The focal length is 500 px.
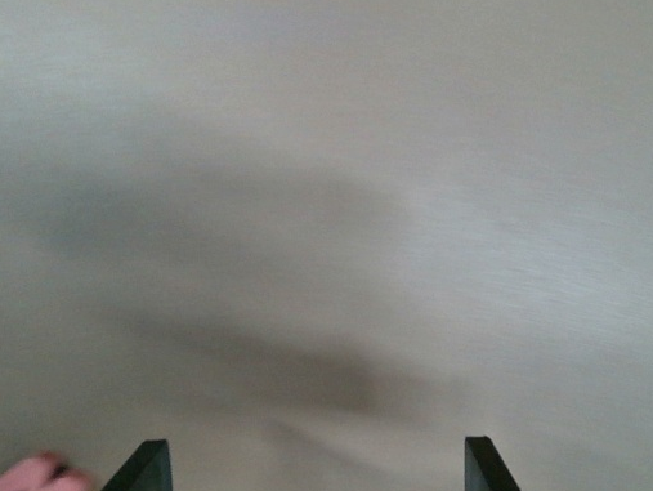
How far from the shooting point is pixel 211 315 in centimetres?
19.5

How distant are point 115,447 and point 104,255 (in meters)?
0.077

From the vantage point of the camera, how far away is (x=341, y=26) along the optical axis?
0.189 meters

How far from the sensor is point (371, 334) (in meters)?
0.193

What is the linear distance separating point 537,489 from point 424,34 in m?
0.184

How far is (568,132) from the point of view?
0.187 meters

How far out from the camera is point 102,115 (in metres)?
0.194

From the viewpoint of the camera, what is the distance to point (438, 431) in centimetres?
19.3

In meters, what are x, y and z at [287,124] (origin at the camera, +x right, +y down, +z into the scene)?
(-0.014, -0.046, 0.191)

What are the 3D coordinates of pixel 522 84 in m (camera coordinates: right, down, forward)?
(0.074, -0.061, 0.187)

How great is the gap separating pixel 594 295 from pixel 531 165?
0.186ft

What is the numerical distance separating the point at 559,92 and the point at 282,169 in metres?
0.109

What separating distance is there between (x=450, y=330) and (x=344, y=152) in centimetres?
8.0

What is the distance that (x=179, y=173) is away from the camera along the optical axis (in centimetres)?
19.3

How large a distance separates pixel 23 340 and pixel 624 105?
0.250 metres

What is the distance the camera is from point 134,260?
0.196 m

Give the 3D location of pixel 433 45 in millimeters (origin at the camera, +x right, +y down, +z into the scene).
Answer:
(40, -75, 188)

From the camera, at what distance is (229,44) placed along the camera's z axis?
0.627 ft
